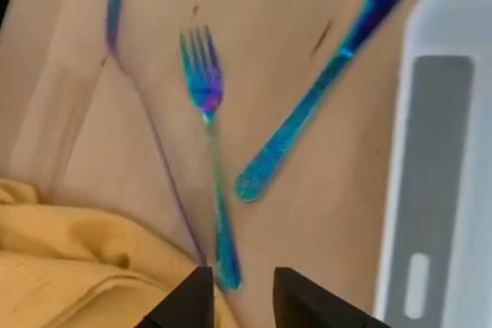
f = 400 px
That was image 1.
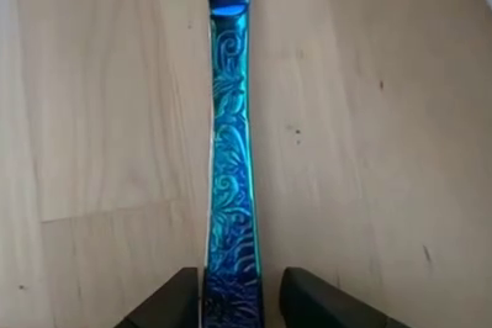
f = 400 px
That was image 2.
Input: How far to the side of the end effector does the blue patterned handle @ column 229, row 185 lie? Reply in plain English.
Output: Measured left/right from the fingertips, the blue patterned handle @ column 229, row 185 sits 0.5 cm to the left.
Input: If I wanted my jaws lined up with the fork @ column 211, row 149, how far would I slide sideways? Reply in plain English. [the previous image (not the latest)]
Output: Measured left/right from the fingertips, the fork @ column 211, row 149 sits 0.8 cm to the left.
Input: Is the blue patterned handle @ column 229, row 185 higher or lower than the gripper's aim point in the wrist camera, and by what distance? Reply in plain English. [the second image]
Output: In the tool frame, the up-or-down offset from the tool line to the blue patterned handle @ column 229, row 185 is 2.9 cm up.
